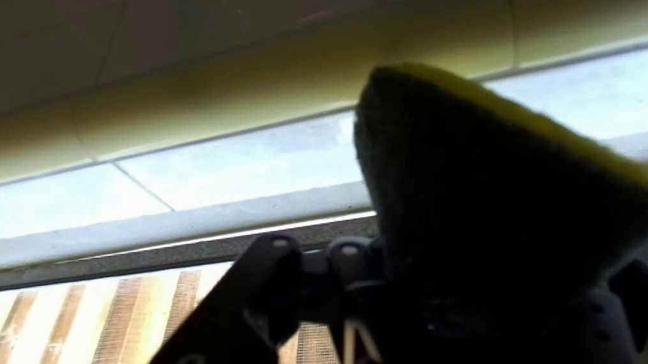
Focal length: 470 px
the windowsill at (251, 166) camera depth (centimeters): 17.8
